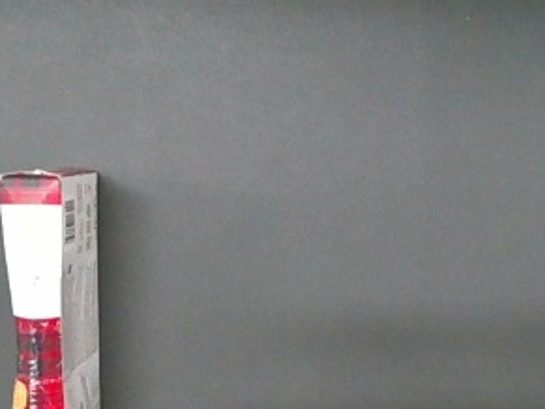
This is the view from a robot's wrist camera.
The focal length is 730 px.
Looking at this photo, what's the depth of the point at [461, 102]? Give it in centimeters.
Answer: 53
Report the point-to-point distance between the point at [27, 0] and the point at [499, 98]. Give it in centimeters.
Answer: 33
What depth would a depth sensor at the camera report for the point at [499, 98]? Give it in centimeters.
Answer: 53
What's the camera depth reading for the point at [66, 87]? Give it in centimeters.
Answer: 52
the depth at the point at [544, 149]? Give it in centimeters.
Answer: 53
What depth does the camera see the point at [94, 77] at? Give it in centimeters.
Answer: 52
What's the camera depth reading for the point at [21, 166]? Give it in centimeters.
Answer: 54
